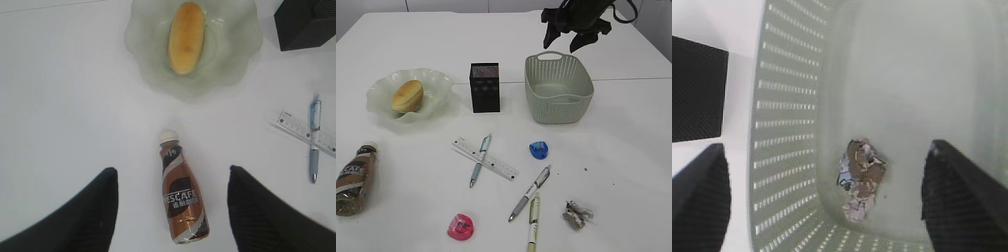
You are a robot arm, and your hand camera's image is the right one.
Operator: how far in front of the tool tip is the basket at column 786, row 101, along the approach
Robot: 12.4 cm
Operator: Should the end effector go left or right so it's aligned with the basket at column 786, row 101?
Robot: left
